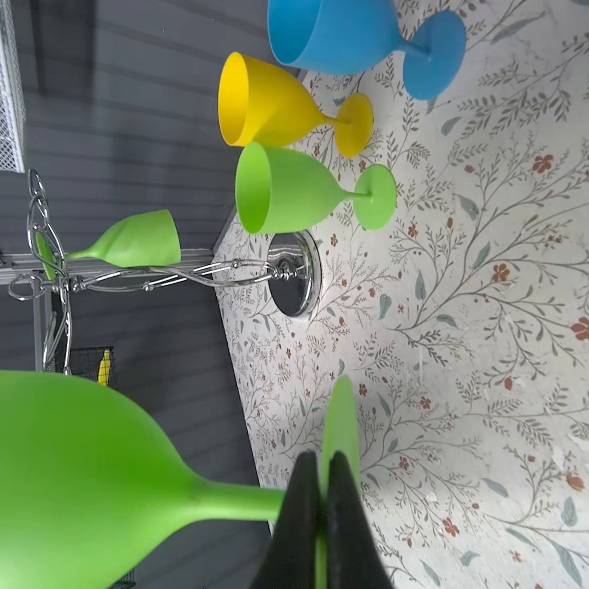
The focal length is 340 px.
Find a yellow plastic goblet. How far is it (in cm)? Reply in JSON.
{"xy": [271, 113], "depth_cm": 34.5}
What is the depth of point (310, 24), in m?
0.30
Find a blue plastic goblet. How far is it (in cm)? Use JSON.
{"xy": [332, 20], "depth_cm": 24.0}
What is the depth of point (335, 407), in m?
0.10
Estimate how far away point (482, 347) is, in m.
0.33
